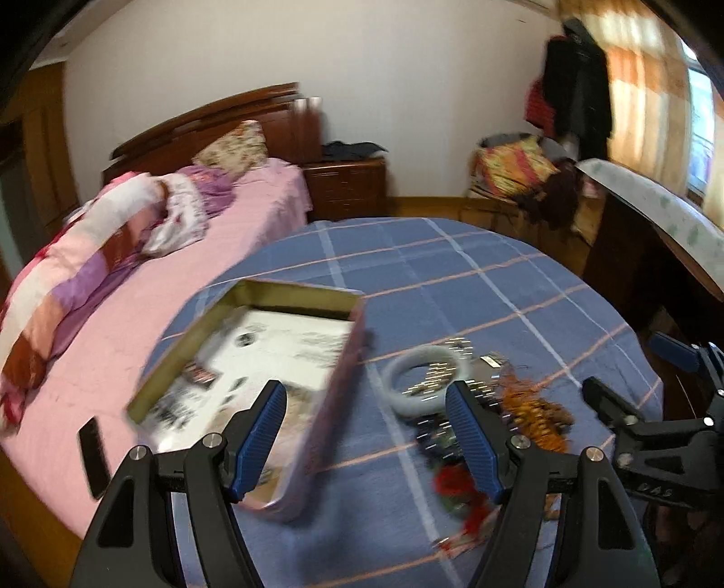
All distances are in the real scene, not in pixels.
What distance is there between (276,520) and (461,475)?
0.399ft

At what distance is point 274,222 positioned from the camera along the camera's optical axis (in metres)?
1.040

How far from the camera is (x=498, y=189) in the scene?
1.234m

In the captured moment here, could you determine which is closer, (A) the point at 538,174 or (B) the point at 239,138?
(A) the point at 538,174

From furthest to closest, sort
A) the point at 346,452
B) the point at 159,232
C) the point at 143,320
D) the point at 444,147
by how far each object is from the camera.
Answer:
the point at 444,147, the point at 159,232, the point at 143,320, the point at 346,452

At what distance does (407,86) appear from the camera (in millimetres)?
1504

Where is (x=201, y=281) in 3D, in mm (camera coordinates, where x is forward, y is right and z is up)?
(647, -435, 83)

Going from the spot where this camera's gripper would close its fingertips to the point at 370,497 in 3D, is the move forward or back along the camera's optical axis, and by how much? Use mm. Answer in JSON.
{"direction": "forward", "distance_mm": 29}

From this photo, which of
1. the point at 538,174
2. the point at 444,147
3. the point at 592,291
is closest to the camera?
the point at 592,291

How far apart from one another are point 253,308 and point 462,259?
0.283m

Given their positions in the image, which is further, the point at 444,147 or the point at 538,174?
the point at 444,147

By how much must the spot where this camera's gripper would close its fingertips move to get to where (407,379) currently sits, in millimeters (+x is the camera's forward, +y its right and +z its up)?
(106, 38, -24)

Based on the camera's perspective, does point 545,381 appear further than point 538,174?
No

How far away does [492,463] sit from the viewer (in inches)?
2.53

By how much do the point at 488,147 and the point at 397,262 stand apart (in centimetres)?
148.3

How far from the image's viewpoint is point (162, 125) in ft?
4.351

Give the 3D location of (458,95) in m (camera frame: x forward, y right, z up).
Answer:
(1.538, 0.708, 1.639)

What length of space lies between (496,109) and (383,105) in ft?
3.030

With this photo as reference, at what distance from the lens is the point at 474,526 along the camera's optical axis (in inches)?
4.92

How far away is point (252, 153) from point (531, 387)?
1786mm

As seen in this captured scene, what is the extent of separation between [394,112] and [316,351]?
206.0 cm

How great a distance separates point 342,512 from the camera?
5.94 inches

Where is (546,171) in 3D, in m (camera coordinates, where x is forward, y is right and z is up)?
(1.066, 0.932, 0.720)

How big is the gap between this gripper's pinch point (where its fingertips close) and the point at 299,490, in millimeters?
84

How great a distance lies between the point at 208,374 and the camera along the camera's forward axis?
0.233 metres

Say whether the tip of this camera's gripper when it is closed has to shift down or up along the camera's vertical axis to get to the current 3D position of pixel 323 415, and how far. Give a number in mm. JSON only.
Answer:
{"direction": "down", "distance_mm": 34}

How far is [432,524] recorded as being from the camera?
14.1 centimetres
